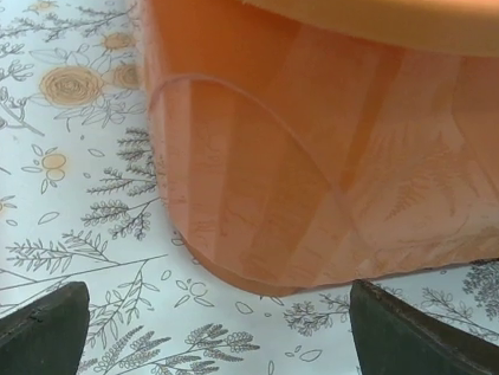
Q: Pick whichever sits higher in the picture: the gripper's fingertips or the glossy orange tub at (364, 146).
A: the glossy orange tub at (364, 146)
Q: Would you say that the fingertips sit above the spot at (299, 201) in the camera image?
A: no
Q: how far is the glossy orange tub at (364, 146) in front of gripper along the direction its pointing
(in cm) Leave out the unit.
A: 2.9
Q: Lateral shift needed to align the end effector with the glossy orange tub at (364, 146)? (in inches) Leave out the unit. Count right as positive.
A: 1.7
